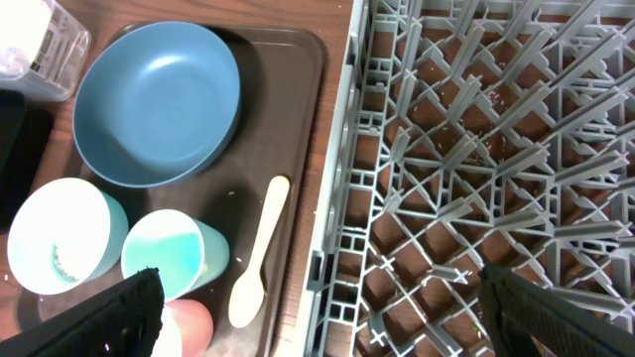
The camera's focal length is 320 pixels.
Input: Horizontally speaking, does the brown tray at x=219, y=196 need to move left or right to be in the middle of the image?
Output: right
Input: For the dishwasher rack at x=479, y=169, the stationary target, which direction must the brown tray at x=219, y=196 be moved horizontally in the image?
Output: right
